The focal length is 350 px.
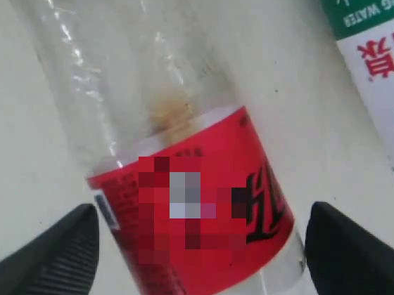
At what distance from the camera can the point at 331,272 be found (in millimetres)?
77

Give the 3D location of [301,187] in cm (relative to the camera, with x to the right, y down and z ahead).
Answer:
(4.8, 1.9, 15.9)

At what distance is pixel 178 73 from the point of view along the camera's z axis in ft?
0.507

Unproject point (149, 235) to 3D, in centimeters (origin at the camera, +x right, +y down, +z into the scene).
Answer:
(-1.4, 2.6, 10.2)

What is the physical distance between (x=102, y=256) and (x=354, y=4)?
100 millimetres

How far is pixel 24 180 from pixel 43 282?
0.349 feet

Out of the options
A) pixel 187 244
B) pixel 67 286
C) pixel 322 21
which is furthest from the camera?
pixel 322 21

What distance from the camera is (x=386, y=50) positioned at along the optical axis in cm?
10.0

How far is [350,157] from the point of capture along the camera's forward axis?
0.154 meters

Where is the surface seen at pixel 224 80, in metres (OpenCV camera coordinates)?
(0.012, -0.030, 0.153)

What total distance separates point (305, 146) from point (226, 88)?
0.044m

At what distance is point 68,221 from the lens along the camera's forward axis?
4.00 inches

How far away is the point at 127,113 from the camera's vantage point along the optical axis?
16.0 centimetres

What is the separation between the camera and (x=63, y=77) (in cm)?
16.0

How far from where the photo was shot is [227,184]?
0.100 m

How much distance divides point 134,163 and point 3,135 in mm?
101

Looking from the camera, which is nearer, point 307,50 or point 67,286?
point 67,286

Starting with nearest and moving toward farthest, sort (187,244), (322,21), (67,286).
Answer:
1. (67,286)
2. (187,244)
3. (322,21)

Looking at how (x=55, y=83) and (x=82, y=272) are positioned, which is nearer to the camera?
(x=82, y=272)

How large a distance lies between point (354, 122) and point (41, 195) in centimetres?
15.0

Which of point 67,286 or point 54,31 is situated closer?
point 67,286

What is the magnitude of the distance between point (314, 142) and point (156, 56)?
0.265ft

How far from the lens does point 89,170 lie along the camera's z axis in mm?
167
